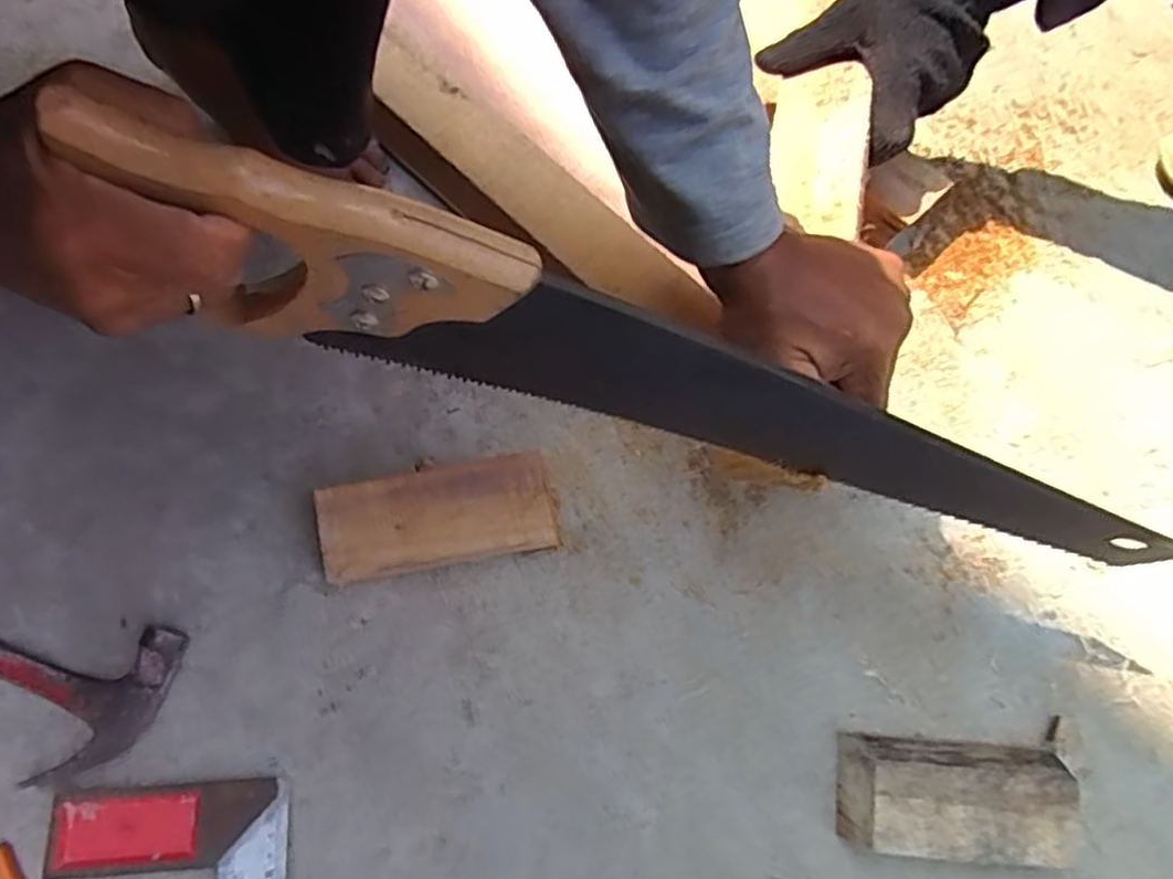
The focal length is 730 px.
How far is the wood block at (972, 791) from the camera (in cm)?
40.6
